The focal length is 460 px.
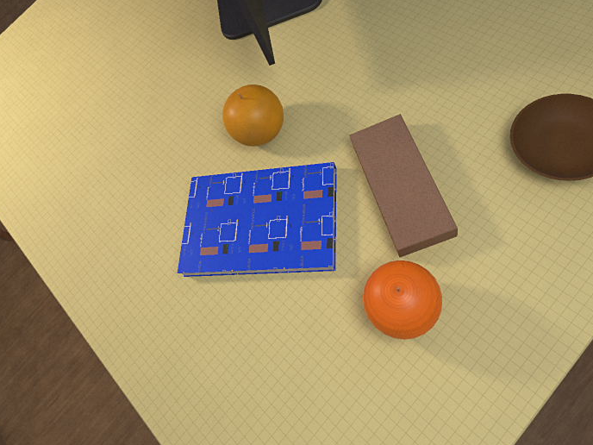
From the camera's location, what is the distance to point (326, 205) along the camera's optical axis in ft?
1.811

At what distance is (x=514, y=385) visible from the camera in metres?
0.443

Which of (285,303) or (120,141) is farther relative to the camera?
(120,141)

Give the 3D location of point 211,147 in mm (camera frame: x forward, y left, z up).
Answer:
(658, 122, 107)

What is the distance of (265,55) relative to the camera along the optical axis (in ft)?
1.856

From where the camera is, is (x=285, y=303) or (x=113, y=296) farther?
(x=113, y=296)

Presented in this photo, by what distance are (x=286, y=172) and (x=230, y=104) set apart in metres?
0.111

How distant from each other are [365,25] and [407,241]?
0.349 meters

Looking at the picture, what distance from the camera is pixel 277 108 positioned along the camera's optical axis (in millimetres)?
588

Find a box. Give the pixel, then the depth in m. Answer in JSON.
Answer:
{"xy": [402, 186], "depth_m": 0.523}

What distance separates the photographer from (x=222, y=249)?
1.871 ft

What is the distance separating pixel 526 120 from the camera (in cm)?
52.2

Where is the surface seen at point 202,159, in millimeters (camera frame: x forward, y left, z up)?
(655, 135, 89)

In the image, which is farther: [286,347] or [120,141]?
[120,141]

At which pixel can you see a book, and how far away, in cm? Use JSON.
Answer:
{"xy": [261, 222], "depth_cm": 56.9}

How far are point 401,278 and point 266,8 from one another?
0.503 m

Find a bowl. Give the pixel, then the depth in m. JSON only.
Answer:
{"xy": [567, 137], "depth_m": 0.512}

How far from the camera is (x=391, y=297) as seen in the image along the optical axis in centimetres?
43.6

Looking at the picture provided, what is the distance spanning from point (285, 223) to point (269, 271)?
2.37 inches

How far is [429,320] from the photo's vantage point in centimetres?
43.7
